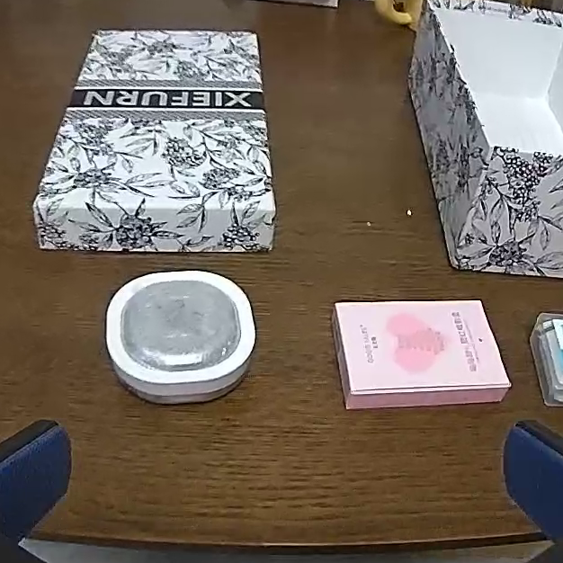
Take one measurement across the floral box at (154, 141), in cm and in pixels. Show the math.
Actual size ~ 15.6 cm
Endpoints: (54, 141), (267, 141)
Apparent size = 267 - 54 = 213 px
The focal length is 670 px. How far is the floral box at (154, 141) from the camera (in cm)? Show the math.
Distance = focal length * actual size / apparent size = 670 * 15.6 / 213 = 49.1 cm
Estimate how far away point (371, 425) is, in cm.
35.6
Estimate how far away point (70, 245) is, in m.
0.431
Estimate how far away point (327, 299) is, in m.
0.424
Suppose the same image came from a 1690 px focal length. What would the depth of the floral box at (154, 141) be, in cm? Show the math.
Distance = focal length * actual size / apparent size = 1690 * 15.6 / 213 = 123.8 cm
